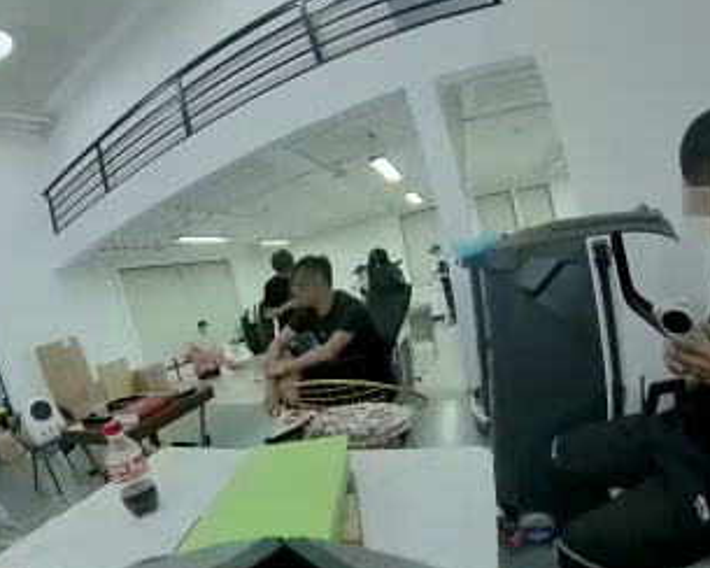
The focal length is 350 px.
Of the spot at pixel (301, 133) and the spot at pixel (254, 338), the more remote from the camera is the spot at pixel (254, 338).
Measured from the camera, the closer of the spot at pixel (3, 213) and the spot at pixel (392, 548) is the spot at pixel (392, 548).
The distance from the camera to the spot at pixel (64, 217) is 13.9 feet.
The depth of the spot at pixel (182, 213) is 14.5 feet.
